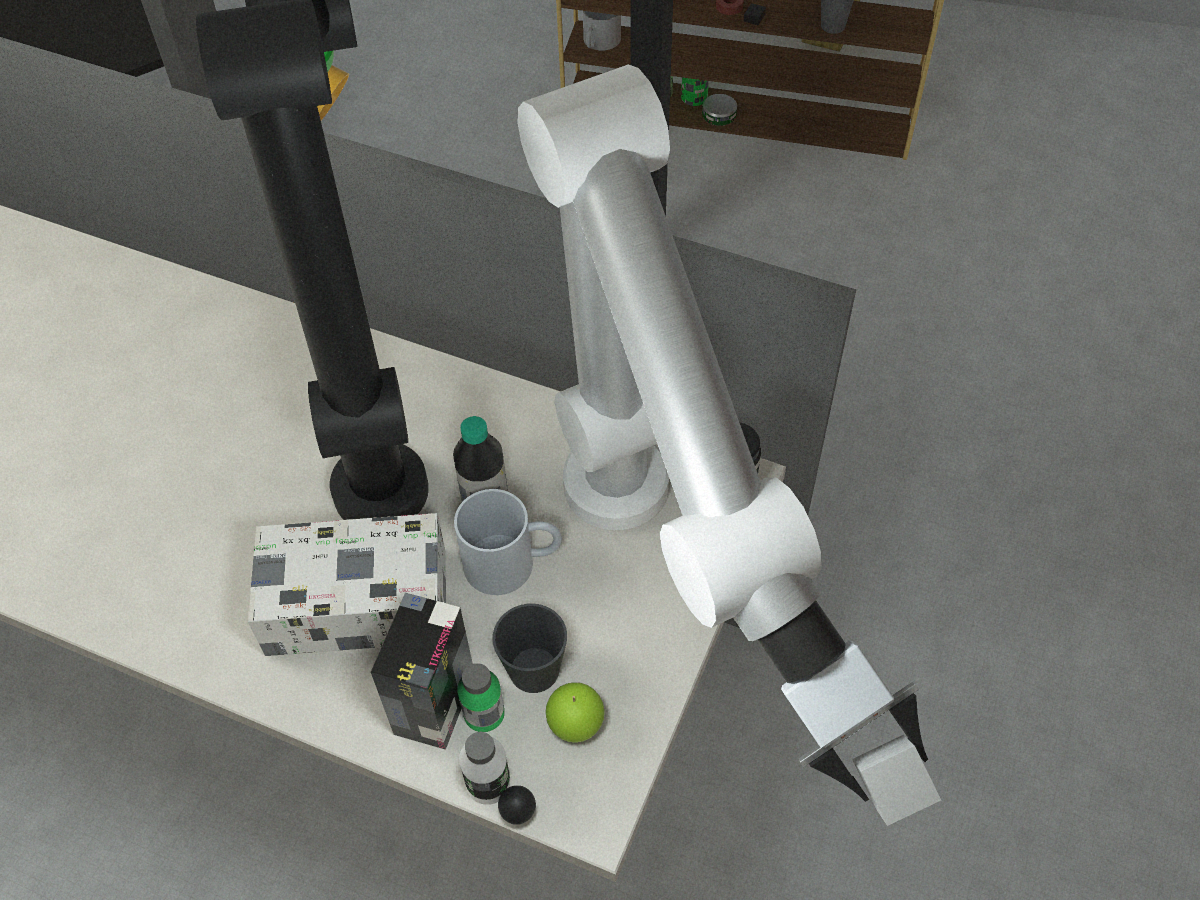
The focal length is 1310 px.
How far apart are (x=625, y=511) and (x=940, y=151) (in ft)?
6.420

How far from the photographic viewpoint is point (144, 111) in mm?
1938

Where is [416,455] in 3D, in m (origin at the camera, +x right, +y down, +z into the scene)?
(-0.227, 0.007, 1.618)

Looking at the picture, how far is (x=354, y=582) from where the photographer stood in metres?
1.457

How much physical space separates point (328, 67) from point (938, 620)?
1.542 meters

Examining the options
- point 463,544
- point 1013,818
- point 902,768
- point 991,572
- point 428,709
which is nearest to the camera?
point 902,768

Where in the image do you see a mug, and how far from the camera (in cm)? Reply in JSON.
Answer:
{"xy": [495, 529], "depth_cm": 157.4}

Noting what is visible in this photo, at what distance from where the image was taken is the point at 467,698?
1.389m

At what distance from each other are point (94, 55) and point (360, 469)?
164.3 centimetres

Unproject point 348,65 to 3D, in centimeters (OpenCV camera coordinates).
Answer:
(-65.0, -99.4, 338.8)

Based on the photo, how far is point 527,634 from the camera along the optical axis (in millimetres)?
1477

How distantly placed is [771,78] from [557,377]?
4.521ft

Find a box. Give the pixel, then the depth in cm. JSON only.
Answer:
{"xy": [422, 670], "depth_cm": 131.2}

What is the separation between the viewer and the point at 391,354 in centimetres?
175.4

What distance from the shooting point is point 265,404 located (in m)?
1.709

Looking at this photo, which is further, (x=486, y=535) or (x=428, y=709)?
(x=486, y=535)

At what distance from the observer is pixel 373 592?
145.0 cm

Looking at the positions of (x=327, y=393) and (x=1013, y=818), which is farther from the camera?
(x=1013, y=818)

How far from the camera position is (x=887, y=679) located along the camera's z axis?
7.808 feet
